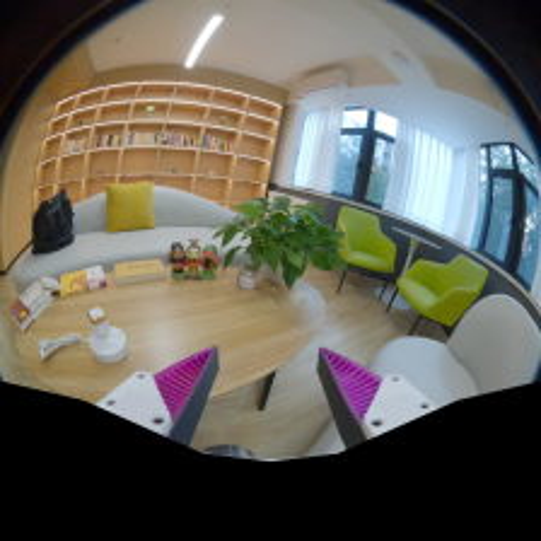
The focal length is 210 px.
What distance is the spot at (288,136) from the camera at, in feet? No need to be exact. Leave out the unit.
10
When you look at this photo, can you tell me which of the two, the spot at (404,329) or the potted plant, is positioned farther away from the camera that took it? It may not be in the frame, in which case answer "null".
spot at (404,329)
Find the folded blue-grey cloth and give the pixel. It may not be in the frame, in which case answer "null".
null
